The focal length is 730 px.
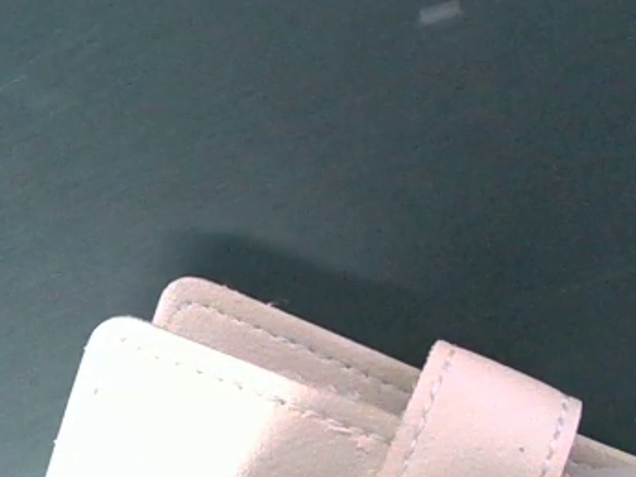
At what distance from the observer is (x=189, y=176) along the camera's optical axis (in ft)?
0.372

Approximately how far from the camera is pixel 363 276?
109 mm

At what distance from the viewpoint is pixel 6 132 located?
11.9 centimetres

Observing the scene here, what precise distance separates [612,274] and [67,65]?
0.088 m

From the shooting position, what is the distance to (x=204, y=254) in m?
0.113

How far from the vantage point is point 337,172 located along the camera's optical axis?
109 millimetres

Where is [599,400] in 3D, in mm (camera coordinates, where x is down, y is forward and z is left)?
(24, 103, -42)

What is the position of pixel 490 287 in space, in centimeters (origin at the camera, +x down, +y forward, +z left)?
(0.7, 10.6, -2.6)

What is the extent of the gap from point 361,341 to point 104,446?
3.9 centimetres

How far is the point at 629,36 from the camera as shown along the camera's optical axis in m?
0.101

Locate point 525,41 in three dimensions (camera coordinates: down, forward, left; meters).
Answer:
(-0.028, 0.104, -0.030)

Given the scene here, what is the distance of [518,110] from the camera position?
10.4 centimetres

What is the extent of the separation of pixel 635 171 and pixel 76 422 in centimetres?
8.6

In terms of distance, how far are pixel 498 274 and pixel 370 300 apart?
19mm

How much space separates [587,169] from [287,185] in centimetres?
4.4

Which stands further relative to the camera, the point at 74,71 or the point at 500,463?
the point at 74,71

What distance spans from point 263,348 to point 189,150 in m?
0.033

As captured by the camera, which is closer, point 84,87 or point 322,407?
point 322,407

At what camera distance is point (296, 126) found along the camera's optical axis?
4.34 inches

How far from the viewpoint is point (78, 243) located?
117mm
